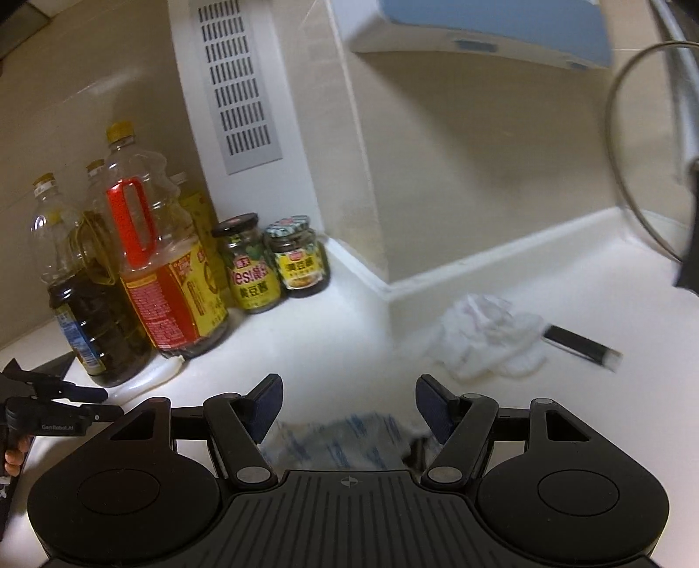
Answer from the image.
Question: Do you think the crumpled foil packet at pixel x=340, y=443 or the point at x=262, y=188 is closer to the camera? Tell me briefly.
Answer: Looks like the crumpled foil packet at pixel x=340, y=443.

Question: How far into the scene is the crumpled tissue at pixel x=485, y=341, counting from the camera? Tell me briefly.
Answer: Depth: 24.8 cm.

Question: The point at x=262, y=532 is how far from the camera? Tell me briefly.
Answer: 4.3 cm or so.

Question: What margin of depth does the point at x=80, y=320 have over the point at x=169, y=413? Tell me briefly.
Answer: My estimate is 22.2 cm.

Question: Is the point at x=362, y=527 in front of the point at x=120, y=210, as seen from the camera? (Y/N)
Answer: Y

